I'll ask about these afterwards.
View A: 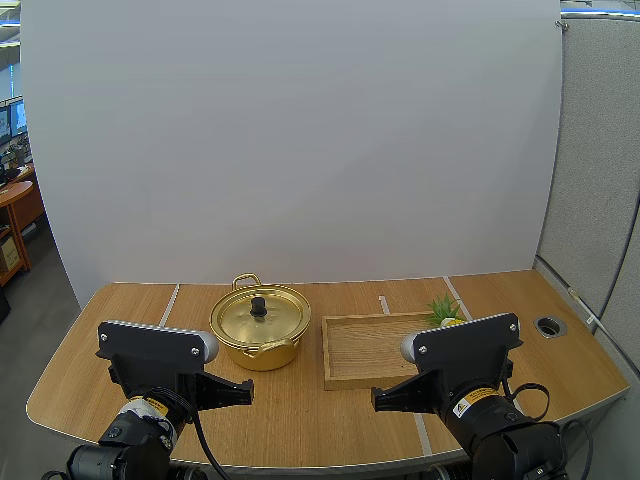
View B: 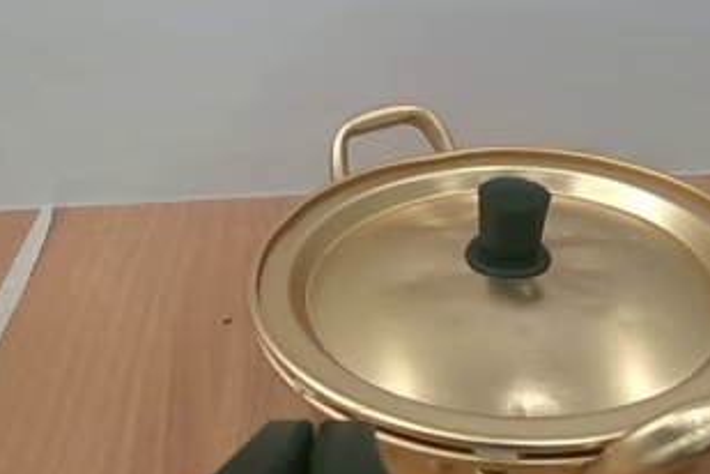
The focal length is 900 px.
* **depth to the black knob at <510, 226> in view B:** 27cm
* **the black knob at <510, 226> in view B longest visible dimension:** 3cm
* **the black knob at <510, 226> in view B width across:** 2cm
